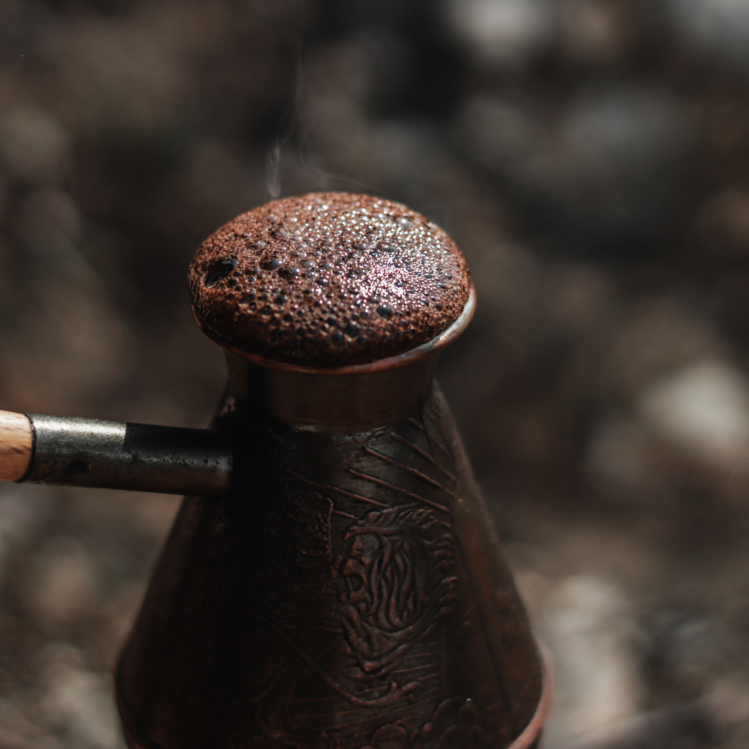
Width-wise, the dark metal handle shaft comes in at 0.015 meters.
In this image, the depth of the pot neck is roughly 0.298 meters.
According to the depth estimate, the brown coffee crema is 0.295 meters from the camera.
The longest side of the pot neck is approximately 0.046 meters.
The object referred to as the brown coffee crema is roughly 0.065 meters long.
